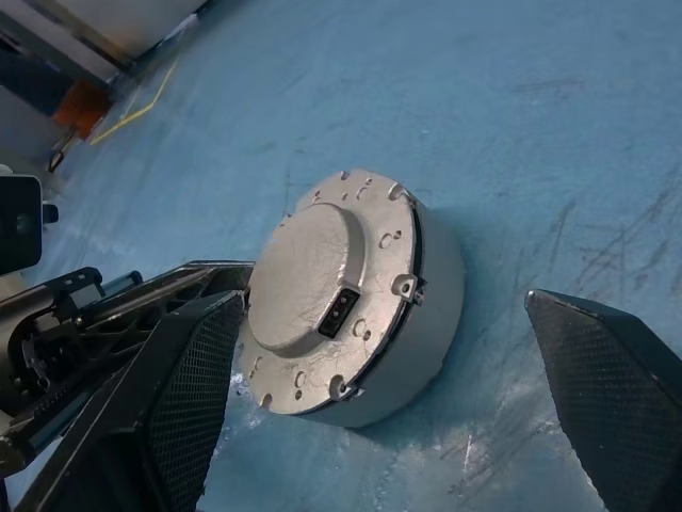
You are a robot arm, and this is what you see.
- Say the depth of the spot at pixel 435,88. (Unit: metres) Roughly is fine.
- 0.22 m
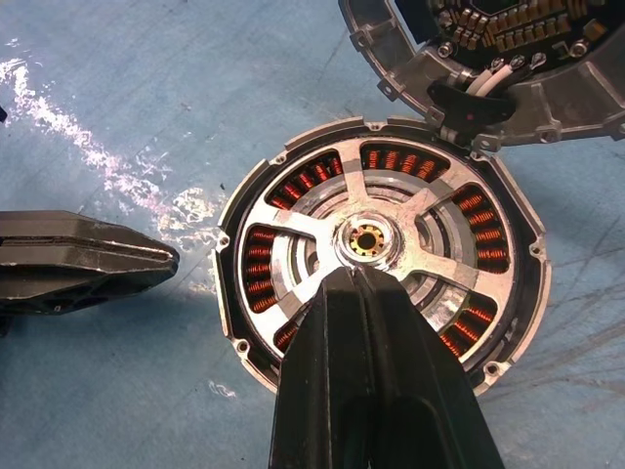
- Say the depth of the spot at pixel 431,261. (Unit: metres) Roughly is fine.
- 0.11 m
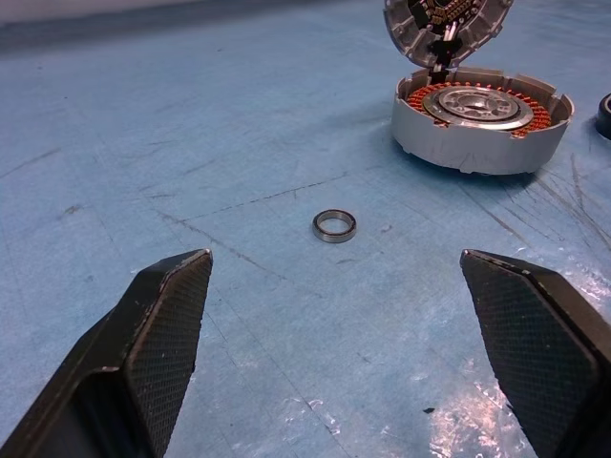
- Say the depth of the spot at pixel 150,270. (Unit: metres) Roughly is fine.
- 0.08 m
